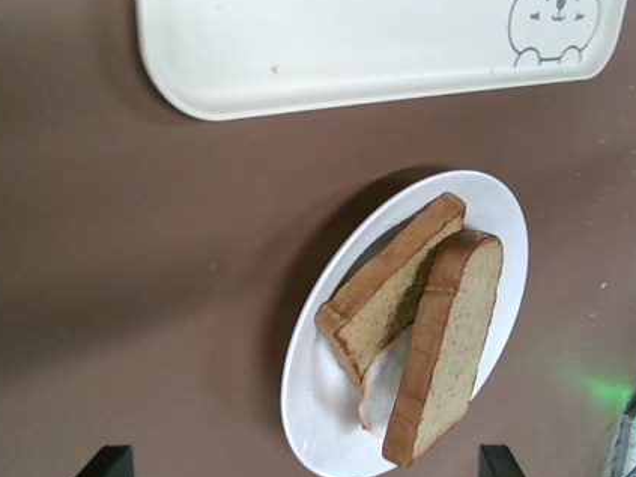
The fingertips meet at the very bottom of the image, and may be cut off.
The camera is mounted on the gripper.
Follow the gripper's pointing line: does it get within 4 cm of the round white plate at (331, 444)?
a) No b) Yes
a

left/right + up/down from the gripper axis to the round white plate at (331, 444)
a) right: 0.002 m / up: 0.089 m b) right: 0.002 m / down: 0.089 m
b

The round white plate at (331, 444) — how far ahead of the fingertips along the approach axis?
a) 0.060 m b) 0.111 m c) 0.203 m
c

